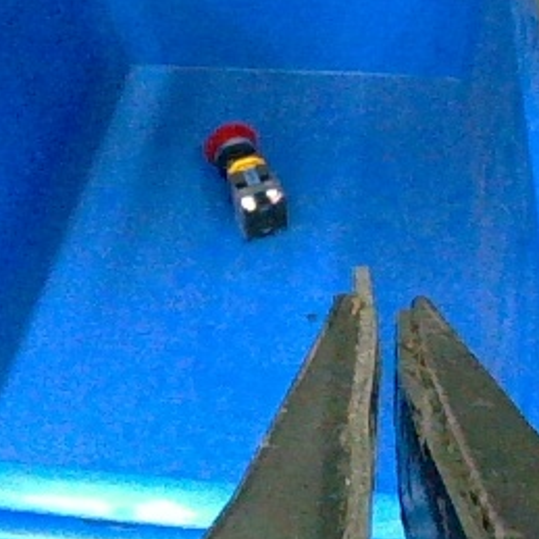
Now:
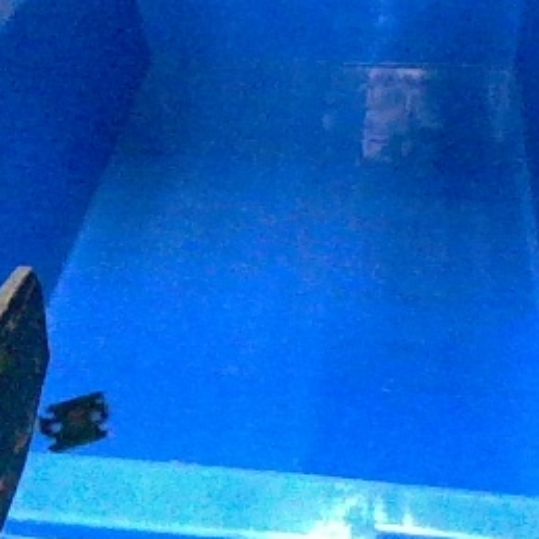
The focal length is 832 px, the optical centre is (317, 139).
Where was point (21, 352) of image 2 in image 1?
on the gripper
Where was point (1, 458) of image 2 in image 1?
on the gripper
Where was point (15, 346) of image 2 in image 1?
on the gripper
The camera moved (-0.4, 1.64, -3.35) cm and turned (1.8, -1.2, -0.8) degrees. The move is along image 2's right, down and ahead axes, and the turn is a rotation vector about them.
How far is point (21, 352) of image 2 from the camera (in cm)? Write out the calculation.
Same point in image 1: it moves with the camera, so can't triangulate
Estimated depth ≈ 9.2 cm
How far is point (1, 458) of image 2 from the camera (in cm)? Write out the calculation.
Same point in image 1: it moves with the camera, so can't triangulate
Estimated depth ≈ 8.8 cm
